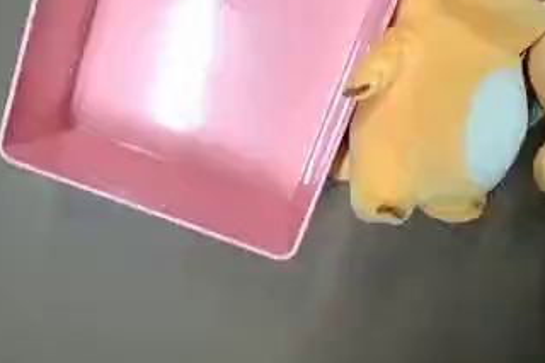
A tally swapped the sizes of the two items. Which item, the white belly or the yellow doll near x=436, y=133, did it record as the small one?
the yellow doll
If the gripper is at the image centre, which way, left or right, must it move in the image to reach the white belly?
right
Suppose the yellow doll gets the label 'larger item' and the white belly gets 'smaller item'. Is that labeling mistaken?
no
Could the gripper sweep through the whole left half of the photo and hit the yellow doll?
no
